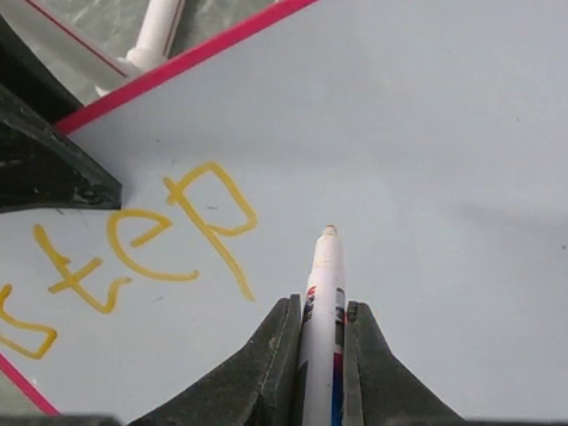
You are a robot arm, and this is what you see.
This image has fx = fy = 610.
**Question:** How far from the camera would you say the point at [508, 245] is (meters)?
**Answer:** 0.262 m.

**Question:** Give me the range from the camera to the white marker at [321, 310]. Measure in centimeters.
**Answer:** 12.7 cm.

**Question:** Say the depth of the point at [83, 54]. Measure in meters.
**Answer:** 0.421 m.

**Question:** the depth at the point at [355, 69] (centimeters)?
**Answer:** 23.4 cm.

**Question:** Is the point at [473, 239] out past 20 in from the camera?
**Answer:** No.

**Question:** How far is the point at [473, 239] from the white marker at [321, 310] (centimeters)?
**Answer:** 15.5 cm.

